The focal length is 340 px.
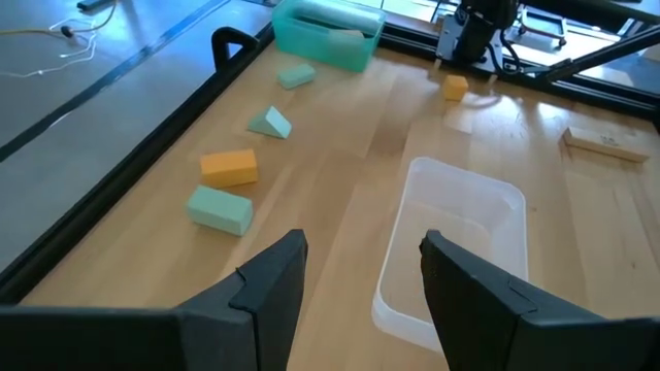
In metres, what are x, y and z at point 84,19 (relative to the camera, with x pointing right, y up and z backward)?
(-1.853, 1.270, -2.458)

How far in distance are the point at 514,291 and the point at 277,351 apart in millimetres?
51

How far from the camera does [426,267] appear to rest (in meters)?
0.098

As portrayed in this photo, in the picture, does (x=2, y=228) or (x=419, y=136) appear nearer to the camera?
(x=419, y=136)

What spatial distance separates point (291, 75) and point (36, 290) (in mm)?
432

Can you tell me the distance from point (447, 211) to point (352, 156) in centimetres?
14.7

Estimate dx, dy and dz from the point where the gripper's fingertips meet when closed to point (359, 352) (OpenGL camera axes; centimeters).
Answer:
(1.4, -13.1, -19.5)

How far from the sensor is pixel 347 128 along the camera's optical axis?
0.507 meters

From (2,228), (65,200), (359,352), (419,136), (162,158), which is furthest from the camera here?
(65,200)

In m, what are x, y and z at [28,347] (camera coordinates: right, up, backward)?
(-0.034, -0.017, -0.036)

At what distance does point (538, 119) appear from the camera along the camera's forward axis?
590 mm

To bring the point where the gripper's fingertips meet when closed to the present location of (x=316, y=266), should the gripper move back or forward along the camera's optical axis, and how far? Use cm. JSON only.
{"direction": "forward", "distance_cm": 24.6}

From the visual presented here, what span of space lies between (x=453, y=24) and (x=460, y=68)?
0.140 metres

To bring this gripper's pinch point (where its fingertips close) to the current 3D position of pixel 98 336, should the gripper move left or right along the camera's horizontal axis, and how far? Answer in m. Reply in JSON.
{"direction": "left", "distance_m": 0.036}

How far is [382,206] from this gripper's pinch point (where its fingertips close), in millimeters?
313

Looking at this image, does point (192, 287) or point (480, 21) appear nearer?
point (192, 287)

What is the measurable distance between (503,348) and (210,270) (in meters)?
0.324

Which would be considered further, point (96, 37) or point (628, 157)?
point (96, 37)

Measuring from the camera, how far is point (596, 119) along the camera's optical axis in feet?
2.008

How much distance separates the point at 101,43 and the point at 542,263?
2862 millimetres

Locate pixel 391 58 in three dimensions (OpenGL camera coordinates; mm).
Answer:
(117, 262, -664)

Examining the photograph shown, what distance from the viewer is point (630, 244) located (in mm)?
425

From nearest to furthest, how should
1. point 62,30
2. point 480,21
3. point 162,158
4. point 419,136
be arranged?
point 162,158
point 419,136
point 480,21
point 62,30

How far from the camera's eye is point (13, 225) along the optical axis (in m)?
1.196

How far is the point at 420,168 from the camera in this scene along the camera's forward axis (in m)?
0.391

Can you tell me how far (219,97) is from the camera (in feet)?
1.696

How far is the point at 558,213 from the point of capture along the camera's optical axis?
0.446 metres
